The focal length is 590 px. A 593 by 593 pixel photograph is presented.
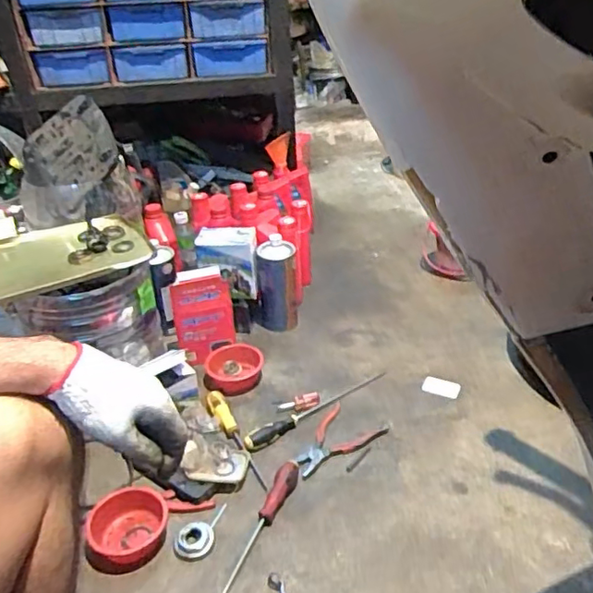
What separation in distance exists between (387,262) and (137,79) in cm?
89.0

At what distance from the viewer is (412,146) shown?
32.1 centimetres

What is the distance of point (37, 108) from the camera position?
65.58 inches

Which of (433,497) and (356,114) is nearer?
(433,497)

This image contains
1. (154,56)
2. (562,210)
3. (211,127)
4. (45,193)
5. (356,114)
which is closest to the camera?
(562,210)

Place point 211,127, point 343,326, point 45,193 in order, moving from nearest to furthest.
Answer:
1. point 45,193
2. point 343,326
3. point 211,127

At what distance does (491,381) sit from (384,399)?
234mm

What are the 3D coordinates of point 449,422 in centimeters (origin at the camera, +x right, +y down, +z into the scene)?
(29.5, 24.3, 113.7)

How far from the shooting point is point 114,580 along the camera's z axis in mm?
884

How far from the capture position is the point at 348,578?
34.35 inches

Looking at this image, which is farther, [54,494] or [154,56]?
[154,56]

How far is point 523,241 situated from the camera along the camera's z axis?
39.8 centimetres

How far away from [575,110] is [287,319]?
3.683ft

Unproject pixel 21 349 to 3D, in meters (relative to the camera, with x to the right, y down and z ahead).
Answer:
(-0.227, 0.044, 0.487)

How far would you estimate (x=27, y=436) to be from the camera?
472 mm

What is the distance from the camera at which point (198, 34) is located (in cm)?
163.7

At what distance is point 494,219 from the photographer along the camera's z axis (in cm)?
37.7

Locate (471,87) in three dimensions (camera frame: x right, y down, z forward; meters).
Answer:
(0.089, -0.106, 0.299)

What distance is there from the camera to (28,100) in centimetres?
164.5

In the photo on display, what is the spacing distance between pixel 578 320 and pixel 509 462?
0.677 meters

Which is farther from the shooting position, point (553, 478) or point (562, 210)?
point (553, 478)

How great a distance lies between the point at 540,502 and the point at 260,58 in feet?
4.333

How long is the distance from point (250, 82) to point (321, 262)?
0.562 meters
